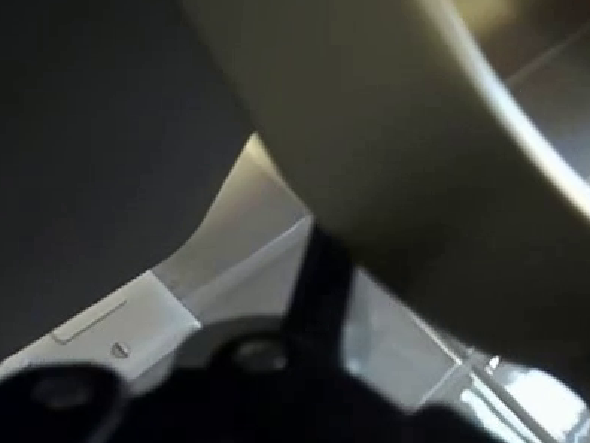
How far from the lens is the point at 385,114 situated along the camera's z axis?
12.0 centimetres

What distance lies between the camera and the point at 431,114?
11.7cm

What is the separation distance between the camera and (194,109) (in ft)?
0.850

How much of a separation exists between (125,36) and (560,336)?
106 mm

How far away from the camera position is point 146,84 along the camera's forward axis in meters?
0.228

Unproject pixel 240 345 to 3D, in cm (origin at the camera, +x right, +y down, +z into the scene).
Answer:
(-0.5, 1.3, 11.9)

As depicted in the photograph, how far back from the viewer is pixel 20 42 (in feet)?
0.593

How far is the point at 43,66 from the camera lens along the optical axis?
19.2cm

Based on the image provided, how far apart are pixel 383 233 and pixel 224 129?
0.159m

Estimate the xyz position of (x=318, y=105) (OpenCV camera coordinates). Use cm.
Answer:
(0.3, -1.3, 12.5)

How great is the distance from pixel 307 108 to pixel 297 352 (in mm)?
28

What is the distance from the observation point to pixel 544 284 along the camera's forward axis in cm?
12.8

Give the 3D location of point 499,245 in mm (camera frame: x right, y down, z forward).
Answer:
(24, 3, 124)

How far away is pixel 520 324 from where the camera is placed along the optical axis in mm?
134

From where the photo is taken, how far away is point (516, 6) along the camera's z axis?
70.9cm

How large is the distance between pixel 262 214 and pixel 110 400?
0.407m
